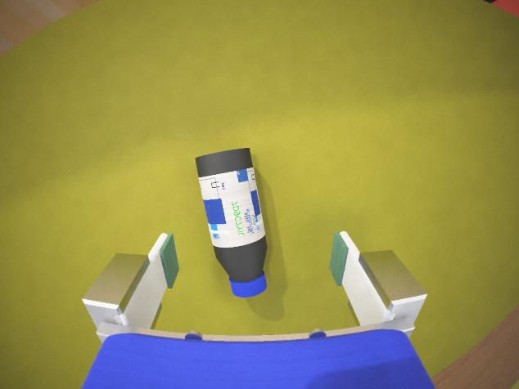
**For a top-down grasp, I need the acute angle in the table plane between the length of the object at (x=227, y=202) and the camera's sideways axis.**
80 degrees.

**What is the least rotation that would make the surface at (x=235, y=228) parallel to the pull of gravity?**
87 degrees.

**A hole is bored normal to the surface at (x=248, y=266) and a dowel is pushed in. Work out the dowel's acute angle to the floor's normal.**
22 degrees.

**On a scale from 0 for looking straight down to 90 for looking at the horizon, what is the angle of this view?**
10 degrees.

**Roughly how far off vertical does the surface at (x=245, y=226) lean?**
71 degrees.

